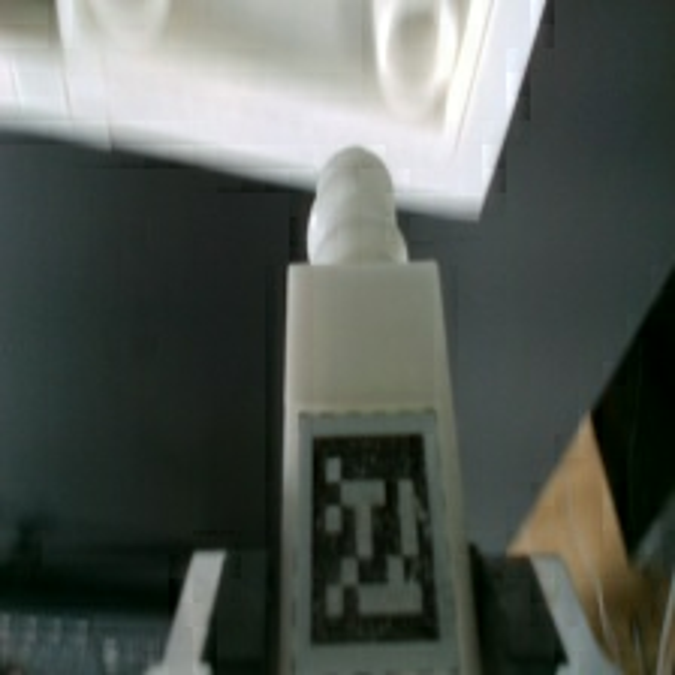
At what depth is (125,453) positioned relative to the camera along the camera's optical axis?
36.2 cm

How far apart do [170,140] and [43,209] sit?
9.4 centimetres

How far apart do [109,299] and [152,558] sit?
200 millimetres

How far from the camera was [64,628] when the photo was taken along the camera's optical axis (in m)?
0.467

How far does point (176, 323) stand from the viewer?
30.2 centimetres

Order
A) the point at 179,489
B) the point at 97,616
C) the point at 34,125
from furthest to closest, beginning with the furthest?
the point at 97,616, the point at 179,489, the point at 34,125

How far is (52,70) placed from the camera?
20.3cm

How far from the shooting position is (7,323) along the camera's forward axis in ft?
0.965

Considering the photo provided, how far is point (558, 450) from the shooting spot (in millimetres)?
388

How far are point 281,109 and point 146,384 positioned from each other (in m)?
0.178

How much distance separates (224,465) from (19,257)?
0.162m

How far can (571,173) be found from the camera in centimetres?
26.3

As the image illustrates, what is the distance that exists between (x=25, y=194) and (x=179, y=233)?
78 millimetres

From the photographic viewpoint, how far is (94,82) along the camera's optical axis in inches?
7.93

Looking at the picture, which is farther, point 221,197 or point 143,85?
point 221,197

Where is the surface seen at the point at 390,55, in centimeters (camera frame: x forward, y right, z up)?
(19.8, 2.0, 6.5)

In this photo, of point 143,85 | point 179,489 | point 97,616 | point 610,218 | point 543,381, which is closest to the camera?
point 143,85

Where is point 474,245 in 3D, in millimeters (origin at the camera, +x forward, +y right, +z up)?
(283, 79, 29)

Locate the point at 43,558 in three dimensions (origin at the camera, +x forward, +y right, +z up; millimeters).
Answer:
(430, -269, -115)

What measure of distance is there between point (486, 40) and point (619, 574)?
7.542ft

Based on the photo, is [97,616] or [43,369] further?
[97,616]

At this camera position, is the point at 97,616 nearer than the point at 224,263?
No

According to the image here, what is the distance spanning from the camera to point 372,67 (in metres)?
0.200
